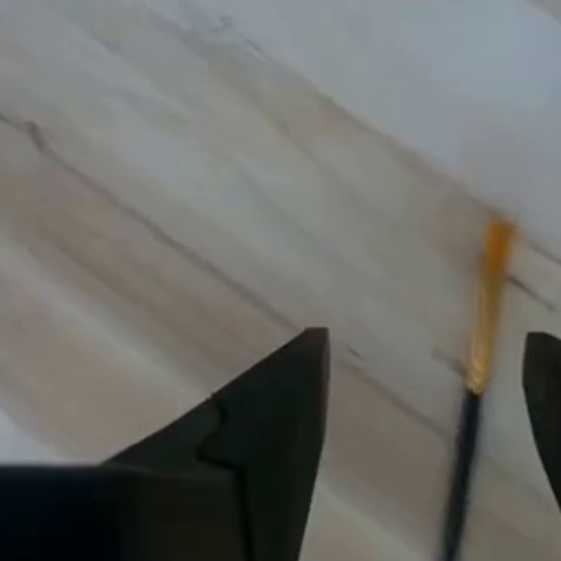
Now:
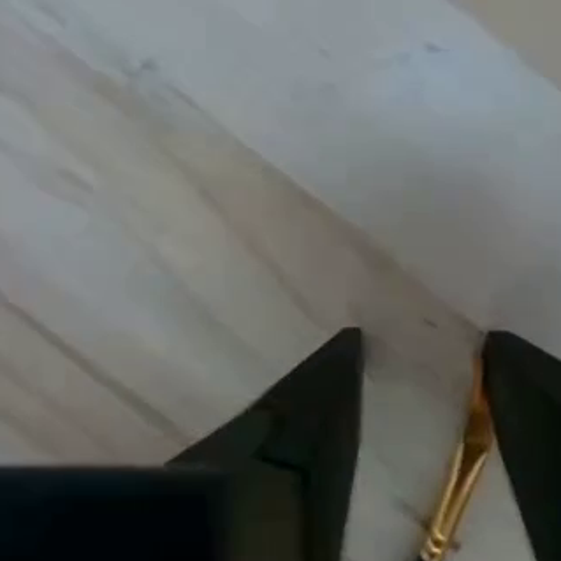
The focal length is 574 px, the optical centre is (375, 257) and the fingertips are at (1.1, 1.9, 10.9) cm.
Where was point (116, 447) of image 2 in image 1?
[253, 347]
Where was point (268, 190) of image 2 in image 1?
[326, 118]
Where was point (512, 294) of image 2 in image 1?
[533, 183]
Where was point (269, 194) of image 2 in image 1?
[327, 121]
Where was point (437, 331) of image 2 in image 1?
[467, 221]
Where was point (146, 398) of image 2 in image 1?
[266, 300]
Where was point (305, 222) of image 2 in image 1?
[358, 143]
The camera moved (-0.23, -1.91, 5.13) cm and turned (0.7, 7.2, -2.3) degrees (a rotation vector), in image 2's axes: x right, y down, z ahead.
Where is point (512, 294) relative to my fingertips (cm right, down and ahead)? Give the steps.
Same point in image 1: (533, 183)
Lens distortion: small
Without the rotation = (533, 183) rotated by (-0.7, -7.2, 2.3) degrees = (460, 197)
Parallax in y = 197 - 294 = -97 px
Pixels from centre = 197 - 257 = -60 px
Depth = (focal length * move down - pixels from centre * move ahead) / parallax = (574 * (-1.91) - (-60) * 5.13) / (-97) = (-1096.34 - (-307.8)) / (-97) = -788.54 / (-97) = 8.1 cm
Right of the camera = (x - centre x) * depth / focal length = (512 - 375) * 8.1 / 574 = 1.9 cm
Down from the camera = (y - centre y) * depth / focal length = (294 - 257) * 8.1 / 574 = 0.5 cm
From the fingertips = (right, down, depth) - fingertips = (1.9, 0.5, 8.1) - (1.1, 1.9, 10.9) = (0.8, -1.4, -2.8) cm
Between the fingers? no
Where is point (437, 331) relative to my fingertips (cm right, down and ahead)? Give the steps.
Same point in image 1: (467, 221)
Lens distortion: small
Without the rotation = (467, 221) rotated by (-0.7, -7.2, 2.3) degrees = (395, 231)
Parallax in y = 231 - 331 = -100 px
Pixels from centre = 231 - 257 = -26 px
Depth = (focal length * move down - pixels from centre * move ahead) / parallax = (574 * (-1.91) - (-26) * 5.13) / (-100) = (-1096.34 - (-133.38)) / (-100) = -962.96 / (-100) = 9.6 cm
Right of the camera = (x - centre x) * depth / focal length = (437 - 375) * 9.6 / 574 = 1.0 cm
Down from the camera = (y - centre y) * depth / focal length = (331 - 257) * 9.6 / 574 = 1.2 cm
From the fingertips = (right, down, depth) - fingertips = (1.0, 1.2, 9.6) - (1.1, 1.9, 10.9) = (-0.1, -0.7, -1.3) cm
Between the fingers? maybe
